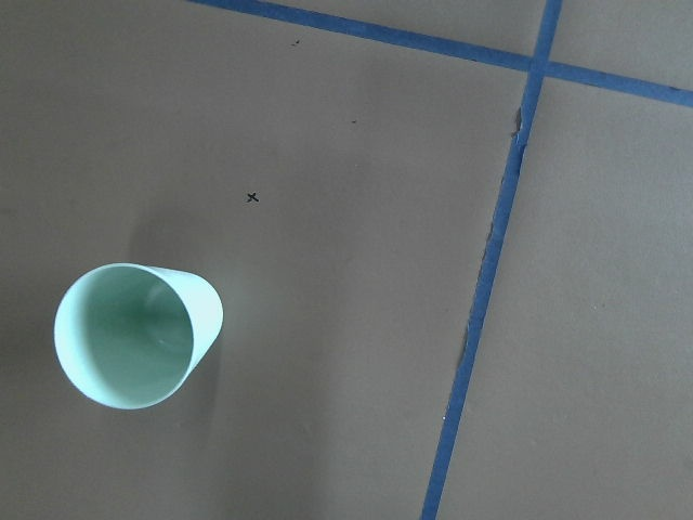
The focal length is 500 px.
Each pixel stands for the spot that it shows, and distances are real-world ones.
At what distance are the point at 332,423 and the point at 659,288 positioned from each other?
23.3 centimetres

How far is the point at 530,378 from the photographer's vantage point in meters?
0.333

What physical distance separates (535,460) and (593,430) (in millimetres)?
44

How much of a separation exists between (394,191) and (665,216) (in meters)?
0.176

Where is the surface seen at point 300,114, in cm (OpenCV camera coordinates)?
(-3.1, -9.5, 33.2)

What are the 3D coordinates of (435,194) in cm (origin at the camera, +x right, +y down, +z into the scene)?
(5.8, -4.2, 33.0)

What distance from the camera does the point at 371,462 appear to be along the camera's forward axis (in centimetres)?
34.1

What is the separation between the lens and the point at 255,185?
335 millimetres

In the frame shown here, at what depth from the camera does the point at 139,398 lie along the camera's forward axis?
0.874 ft

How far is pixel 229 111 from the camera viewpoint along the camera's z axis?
33.4 cm

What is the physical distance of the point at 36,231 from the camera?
0.344m

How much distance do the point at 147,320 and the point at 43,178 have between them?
0.121 metres

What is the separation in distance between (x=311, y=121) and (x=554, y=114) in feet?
0.520

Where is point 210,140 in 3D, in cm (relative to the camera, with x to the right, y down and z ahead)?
(-9.2, -7.9, 33.5)

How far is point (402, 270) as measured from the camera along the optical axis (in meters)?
0.333

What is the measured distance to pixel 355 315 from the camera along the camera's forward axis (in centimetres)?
33.6

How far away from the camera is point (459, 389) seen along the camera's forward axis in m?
0.335

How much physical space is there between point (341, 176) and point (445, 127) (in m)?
0.075
